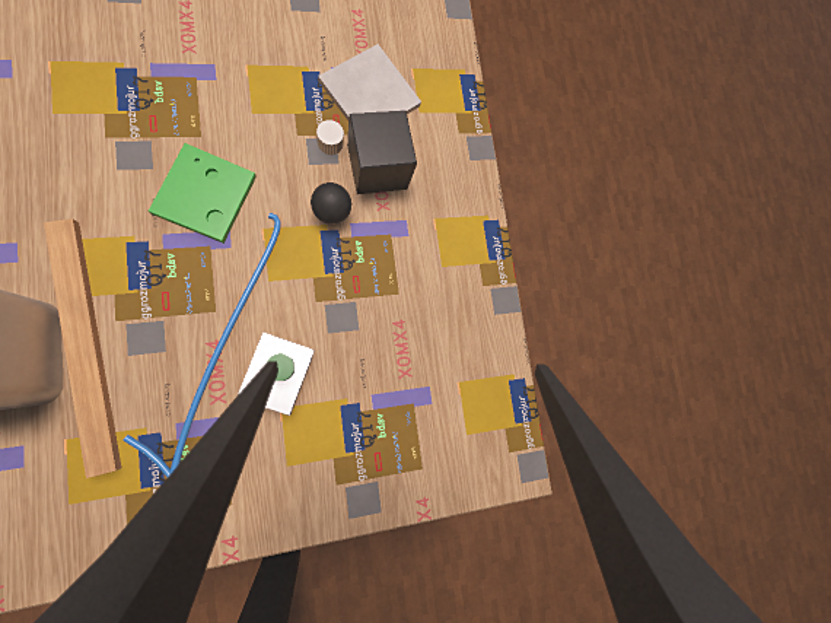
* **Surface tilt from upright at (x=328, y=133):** 89 degrees
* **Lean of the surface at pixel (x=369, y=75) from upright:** 90 degrees
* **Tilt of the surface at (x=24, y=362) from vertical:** 0 degrees
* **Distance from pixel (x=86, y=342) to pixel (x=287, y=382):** 7 inches
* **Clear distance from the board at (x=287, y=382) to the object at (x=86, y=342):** 4 inches
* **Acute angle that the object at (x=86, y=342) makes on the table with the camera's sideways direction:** 76 degrees
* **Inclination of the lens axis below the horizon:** 75 degrees
